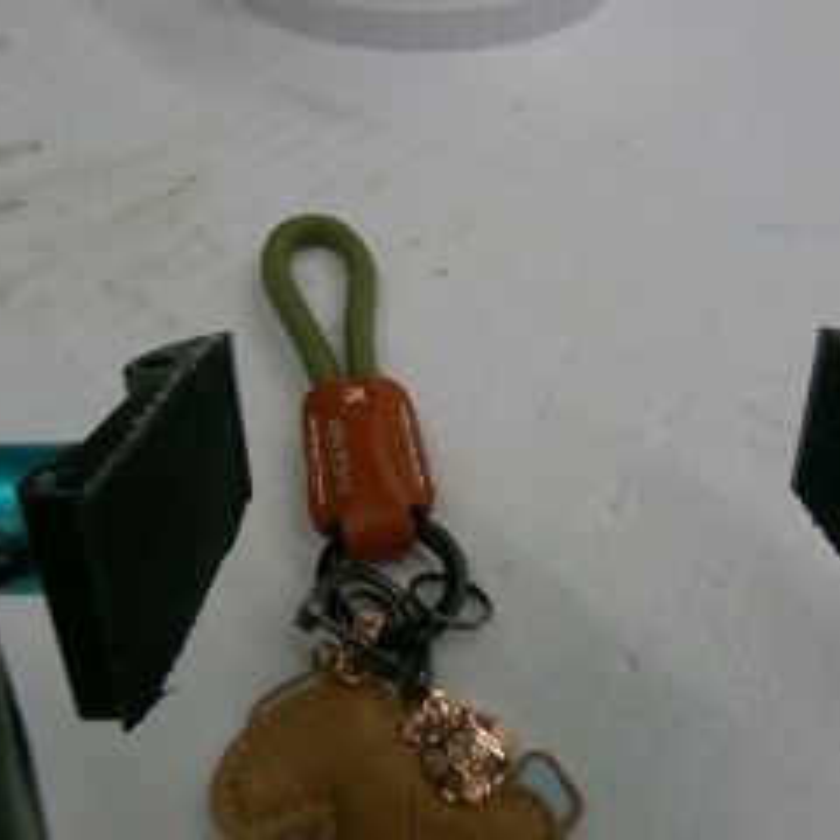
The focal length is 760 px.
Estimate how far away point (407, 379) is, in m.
0.175
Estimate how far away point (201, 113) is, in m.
0.247
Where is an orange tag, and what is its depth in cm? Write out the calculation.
Location: (372, 491)
Edges: (310, 473), (425, 463)
Size in the image = √((425 - 310)² + (473 - 463)²) = 115 px
Actual size ≈ 2.2 cm
Distance = focal length · actual size / size in the image = 760 · 2.2 / 115 = 14.5 cm
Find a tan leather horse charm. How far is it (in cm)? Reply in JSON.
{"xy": [320, 778], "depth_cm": 11.3}
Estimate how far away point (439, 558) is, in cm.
14.5
